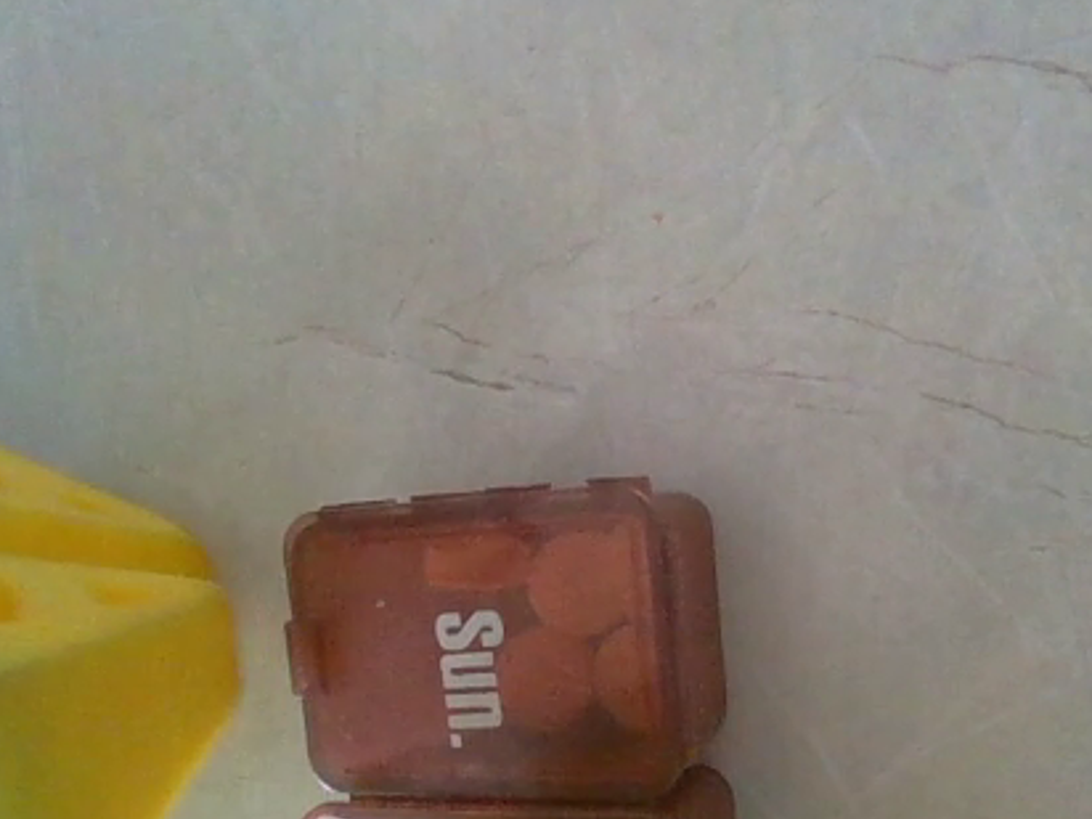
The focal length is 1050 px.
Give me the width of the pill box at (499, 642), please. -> approximately 2.8 cm
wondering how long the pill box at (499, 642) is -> approximately 4.2 cm
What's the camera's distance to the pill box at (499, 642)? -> approximately 9.4 cm
